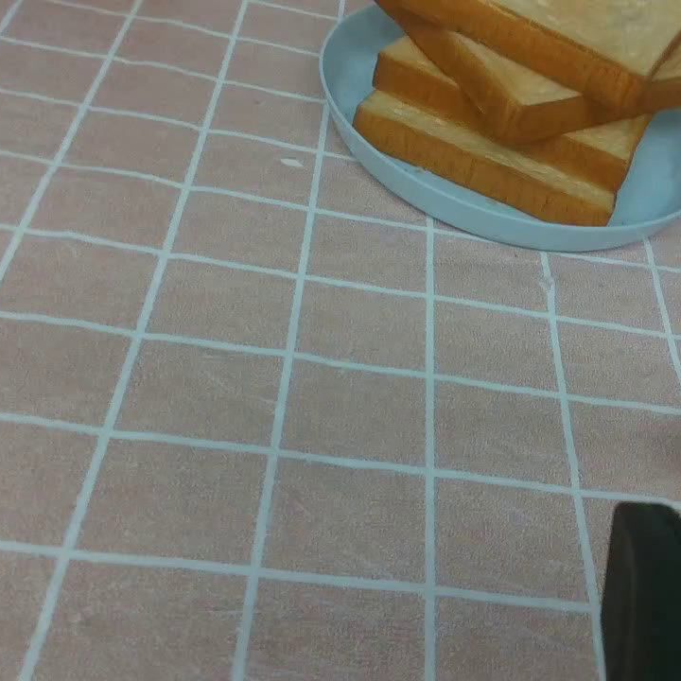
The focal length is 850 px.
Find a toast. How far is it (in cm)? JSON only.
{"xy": [432, 143], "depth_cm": 36.4}
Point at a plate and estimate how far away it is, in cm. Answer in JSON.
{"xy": [672, 173], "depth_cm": 41.9}
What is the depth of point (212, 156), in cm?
37.0
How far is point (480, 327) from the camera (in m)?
0.33
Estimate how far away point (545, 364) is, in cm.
32.4
